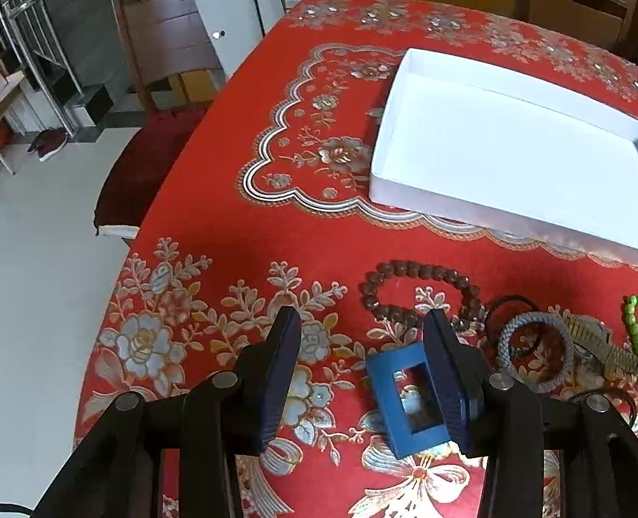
| the point at x=179, y=379 camera depth | 20.7 centimeters. |
| the point at x=269, y=180 depth | 27.8 centimeters. |
| lens-to-point at x=374, y=365 distance | 17.6 centimeters. |
| distance between the point at x=269, y=180 and the point at x=179, y=379 | 17.2 centimeters. |
| the point at x=328, y=468 distance to camera | 17.5 centimeters. |
